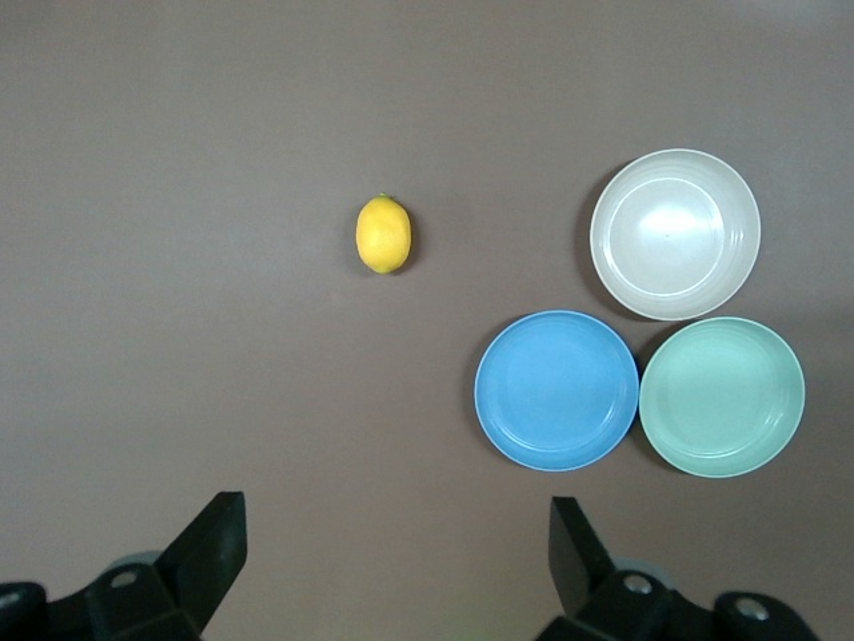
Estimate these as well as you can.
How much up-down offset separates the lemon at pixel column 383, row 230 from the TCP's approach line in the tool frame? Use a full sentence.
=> In the wrist view, the vertical jog that puts the tool tip in line with the lemon at pixel column 383, row 230 is 13.2 cm up.
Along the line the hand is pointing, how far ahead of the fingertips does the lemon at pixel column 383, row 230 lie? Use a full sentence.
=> The forward offset of the lemon at pixel column 383, row 230 from the gripper's fingertips along the tool axis is 42.6 cm.
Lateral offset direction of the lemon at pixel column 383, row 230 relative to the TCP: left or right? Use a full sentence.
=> From the hand's current position, the lemon at pixel column 383, row 230 is to the left.
